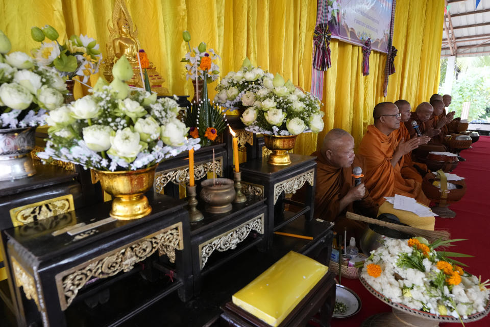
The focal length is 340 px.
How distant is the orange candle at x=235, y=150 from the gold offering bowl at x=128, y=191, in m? 0.52 m
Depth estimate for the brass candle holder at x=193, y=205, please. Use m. 1.22 m
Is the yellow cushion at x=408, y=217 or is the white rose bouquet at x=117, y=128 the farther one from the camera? the yellow cushion
